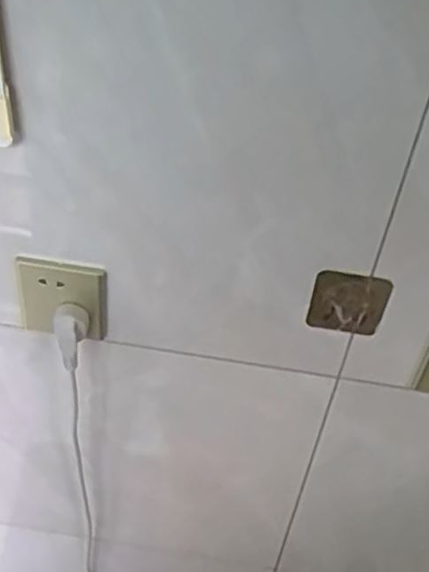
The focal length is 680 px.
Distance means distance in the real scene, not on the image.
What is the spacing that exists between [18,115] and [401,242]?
33.0 cm

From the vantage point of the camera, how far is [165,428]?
80.0 centimetres

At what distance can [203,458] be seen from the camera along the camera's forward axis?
823 millimetres

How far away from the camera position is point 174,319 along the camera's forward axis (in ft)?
2.245

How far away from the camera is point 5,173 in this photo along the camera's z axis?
59.4 centimetres

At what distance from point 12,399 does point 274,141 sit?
0.482 meters

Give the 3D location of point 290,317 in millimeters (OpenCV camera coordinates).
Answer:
(73, 31, 655)

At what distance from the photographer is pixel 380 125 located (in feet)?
1.722

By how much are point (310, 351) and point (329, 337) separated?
0.026 meters

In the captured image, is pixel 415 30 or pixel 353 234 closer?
pixel 415 30

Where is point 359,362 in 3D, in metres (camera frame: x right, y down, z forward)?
(0.144, 0.077, 0.676)

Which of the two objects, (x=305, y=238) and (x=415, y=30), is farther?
(x=305, y=238)

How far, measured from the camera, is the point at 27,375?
78.9 centimetres

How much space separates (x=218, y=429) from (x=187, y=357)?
0.403ft

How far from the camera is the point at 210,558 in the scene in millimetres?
954

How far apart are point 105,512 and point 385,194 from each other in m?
0.613

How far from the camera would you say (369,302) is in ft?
2.077

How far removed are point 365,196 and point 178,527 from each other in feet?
1.875

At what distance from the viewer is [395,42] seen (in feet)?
1.597

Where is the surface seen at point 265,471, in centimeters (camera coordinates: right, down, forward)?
(6.2, 22.7, 81.8)

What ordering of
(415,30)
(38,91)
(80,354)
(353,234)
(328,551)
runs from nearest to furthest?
(415,30)
(38,91)
(353,234)
(80,354)
(328,551)

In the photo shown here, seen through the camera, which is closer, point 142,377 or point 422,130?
point 422,130

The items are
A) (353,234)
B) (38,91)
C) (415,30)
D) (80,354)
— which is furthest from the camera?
(80,354)
